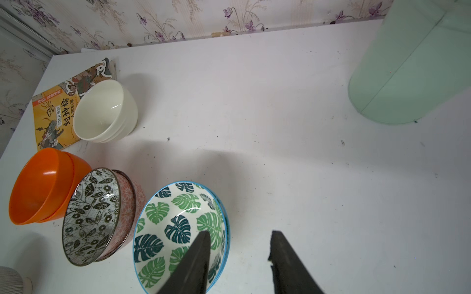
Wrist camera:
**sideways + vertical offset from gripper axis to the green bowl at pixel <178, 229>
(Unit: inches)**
left 3.4 in, then down 4.6 in

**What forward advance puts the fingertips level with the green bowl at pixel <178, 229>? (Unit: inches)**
3.9 in

